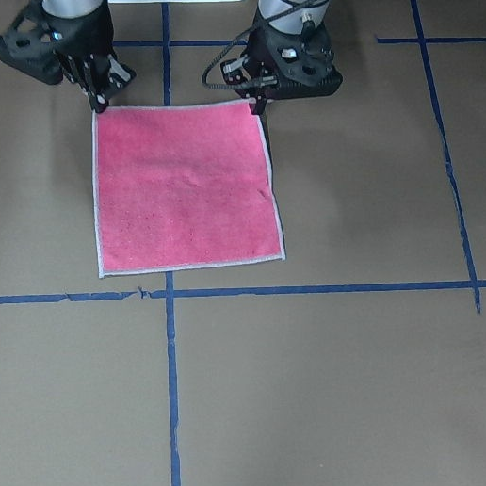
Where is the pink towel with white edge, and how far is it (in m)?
(184, 186), 0.893 m
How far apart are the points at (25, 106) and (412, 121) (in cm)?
56.4
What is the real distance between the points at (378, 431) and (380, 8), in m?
0.65
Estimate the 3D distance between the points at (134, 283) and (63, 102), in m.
0.29
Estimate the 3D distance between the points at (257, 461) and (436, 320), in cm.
29.0
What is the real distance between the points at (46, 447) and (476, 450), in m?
0.50
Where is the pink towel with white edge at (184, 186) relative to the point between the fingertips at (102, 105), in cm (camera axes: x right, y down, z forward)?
10.8, 10.7, 2.5
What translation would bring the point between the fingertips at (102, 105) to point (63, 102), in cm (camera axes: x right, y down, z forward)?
-6.8, -1.8, 7.2
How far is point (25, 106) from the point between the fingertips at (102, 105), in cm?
13.9
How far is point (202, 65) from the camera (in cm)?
97.7
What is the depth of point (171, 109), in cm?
94.7
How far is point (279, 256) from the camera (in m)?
0.86
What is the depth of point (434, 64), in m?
1.01
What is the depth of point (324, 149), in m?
0.93
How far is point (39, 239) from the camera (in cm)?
85.2
